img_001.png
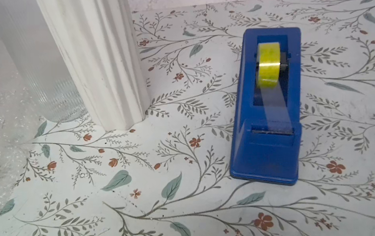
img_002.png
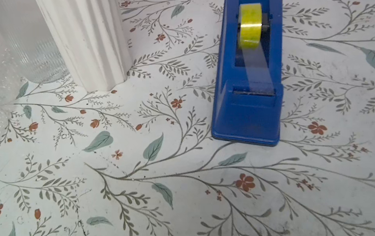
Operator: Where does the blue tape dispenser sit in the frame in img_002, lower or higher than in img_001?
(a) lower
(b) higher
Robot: (b)
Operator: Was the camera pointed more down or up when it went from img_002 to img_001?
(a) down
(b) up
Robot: (b)
